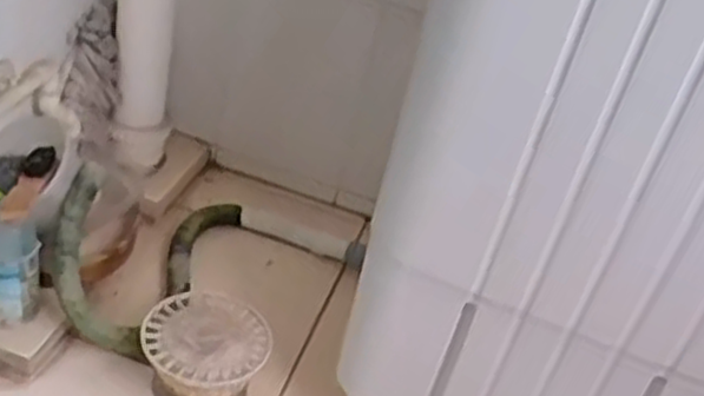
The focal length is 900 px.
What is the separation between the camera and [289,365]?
109.0 centimetres

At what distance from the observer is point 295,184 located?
146.8cm

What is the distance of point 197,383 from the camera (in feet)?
3.117

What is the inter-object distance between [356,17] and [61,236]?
512 mm

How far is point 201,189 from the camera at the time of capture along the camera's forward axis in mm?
1386

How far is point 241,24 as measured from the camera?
4.283 ft

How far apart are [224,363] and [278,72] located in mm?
544

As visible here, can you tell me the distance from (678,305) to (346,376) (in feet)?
1.129

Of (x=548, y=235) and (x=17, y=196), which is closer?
(x=548, y=235)

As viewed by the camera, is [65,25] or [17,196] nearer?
[17,196]

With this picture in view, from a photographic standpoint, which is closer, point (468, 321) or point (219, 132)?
point (468, 321)

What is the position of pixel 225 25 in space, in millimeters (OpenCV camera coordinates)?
(-183, -250, 1307)

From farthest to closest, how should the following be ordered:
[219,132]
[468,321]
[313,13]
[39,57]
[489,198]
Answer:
[219,132] > [313,13] > [39,57] > [468,321] > [489,198]

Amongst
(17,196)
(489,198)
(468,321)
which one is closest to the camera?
(489,198)

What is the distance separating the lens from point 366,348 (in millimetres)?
916

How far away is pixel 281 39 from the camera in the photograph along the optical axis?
1325mm

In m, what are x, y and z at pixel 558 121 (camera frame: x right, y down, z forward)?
(0.147, -0.054, 0.654)

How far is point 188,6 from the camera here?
128.0 centimetres

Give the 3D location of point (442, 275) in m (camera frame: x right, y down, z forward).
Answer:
(0.084, 0.072, 0.835)

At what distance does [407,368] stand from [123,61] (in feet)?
2.041

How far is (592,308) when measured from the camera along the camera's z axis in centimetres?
79.2

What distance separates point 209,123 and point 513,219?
0.767 metres

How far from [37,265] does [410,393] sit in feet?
1.464
